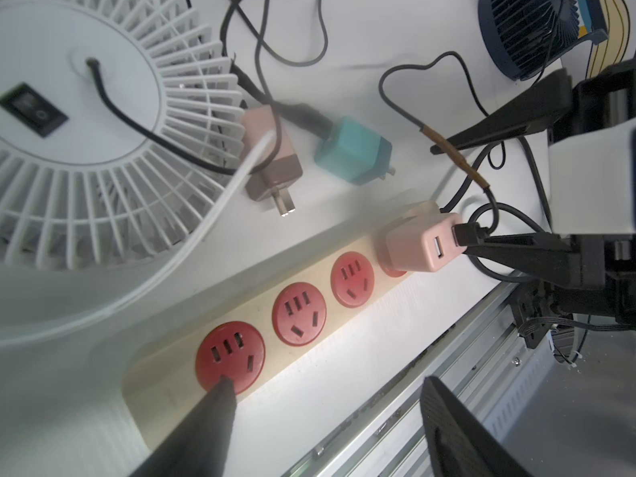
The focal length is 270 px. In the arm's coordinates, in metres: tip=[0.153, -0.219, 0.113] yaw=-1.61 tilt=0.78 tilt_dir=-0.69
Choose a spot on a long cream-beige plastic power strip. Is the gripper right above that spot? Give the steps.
Long cream-beige plastic power strip: at (163, 392)
Where the gripper would land: (261, 340)
Gap right in the image ≈ -0.048 m
Gap up in the image ≈ -0.018 m
Image right, in the arm's axes = (cos(yaw), sin(yaw)) = (cos(-1.61), sin(-1.61)) = (-0.039, -0.999)
Image up, in the arm's axes = (-sin(yaw), cos(yaw)) = (0.999, -0.039)
Move = gap right · image right + gap up · image up = -0.048 · (-0.039, -0.999) + (-0.018) · (0.999, -0.039) = (-0.016, 0.049) m
Goal = tip + move = (0.153, -0.219) + (-0.016, 0.049) = (0.137, -0.170) m
Length of the move = √((-0.016)² + 0.049²) = 0.052 m
Lined up (within 0.02 m)? 0.052 ≥ 0.02, so no
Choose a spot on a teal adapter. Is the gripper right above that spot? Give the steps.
Teal adapter: at (355, 152)
Where the gripper would land: (261, 340)
Gap right in the image ≈ 0.061 m
Gap up in the image ≈ 0.117 m
Image right, in the arm's axes = (cos(yaw), sin(yaw)) = (cos(-1.61), sin(-1.61)) = (-0.039, -0.999)
Image up, in the arm's axes = (-sin(yaw), cos(yaw)) = (0.999, -0.039)
Move = gap right · image right + gap up · image up = 0.061 · (-0.039, -0.999) + 0.117 · (0.999, -0.039) = (0.115, -0.066) m
Goal = tip + move = (0.153, -0.219) + (0.115, -0.066) = (0.268, -0.285) m
Length of the move = √(0.115² + (-0.066)²) = 0.133 m
Lined up (within 0.02 m)? 0.133 ≥ 0.02, so no
